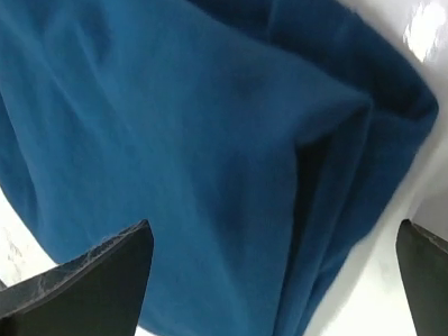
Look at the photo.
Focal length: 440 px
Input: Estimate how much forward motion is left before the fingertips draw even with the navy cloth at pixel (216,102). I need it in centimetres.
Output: 2.4 centimetres
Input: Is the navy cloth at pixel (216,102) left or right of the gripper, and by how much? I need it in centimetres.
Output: 1.8 centimetres left
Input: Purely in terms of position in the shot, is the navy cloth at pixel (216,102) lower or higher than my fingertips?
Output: higher
